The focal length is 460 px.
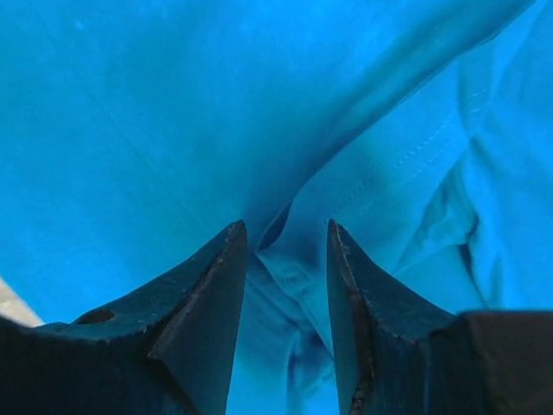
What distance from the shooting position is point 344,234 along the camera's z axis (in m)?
0.13

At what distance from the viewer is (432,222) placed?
15.9 cm

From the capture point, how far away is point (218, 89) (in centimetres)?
14.3

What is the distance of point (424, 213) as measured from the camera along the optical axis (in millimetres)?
158

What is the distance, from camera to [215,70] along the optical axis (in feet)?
0.46

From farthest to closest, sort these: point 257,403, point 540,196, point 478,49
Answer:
point 257,403, point 540,196, point 478,49

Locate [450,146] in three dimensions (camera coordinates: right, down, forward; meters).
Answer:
(0.057, -0.020, 0.145)

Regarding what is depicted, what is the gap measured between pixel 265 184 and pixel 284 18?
54mm

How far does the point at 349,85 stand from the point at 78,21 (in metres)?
0.08

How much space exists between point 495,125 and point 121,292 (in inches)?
5.63

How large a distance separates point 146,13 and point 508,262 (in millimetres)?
154

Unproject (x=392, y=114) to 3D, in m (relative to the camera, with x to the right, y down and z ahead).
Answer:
(0.037, -0.030, 0.143)

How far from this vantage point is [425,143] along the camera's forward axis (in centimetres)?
14.5

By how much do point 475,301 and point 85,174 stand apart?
15.2 centimetres

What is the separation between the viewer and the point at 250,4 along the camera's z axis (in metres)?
0.13

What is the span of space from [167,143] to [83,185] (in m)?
0.03

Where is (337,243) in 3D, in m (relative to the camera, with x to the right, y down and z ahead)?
(0.017, 0.009, 0.123)

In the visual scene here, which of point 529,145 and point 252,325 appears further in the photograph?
point 252,325

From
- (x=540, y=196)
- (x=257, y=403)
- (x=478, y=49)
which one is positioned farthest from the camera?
(x=257, y=403)

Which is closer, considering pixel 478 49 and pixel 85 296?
pixel 478 49

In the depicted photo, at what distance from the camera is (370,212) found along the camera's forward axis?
153 millimetres

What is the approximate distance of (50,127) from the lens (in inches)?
5.73

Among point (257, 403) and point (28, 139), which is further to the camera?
point (257, 403)
